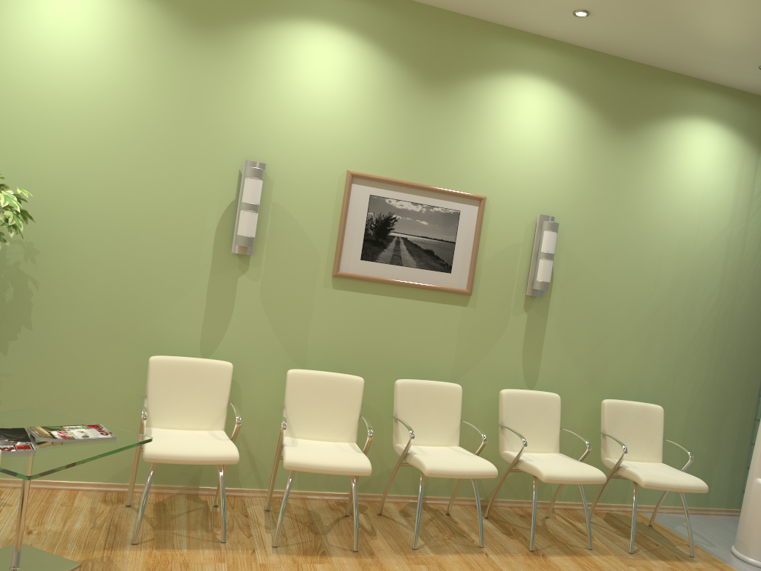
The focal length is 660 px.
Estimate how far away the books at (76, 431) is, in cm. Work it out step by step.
Endpoints: (29, 434), (110, 431)
Actual size ~ 37.6 cm
Size in the image = sqrt((110 - 29)**2 + (434 - 431)**2) = 81 px
Distance from the camera = focal length * actual size / size in the image = 660 * 37.6 / 81 = 306.4 cm
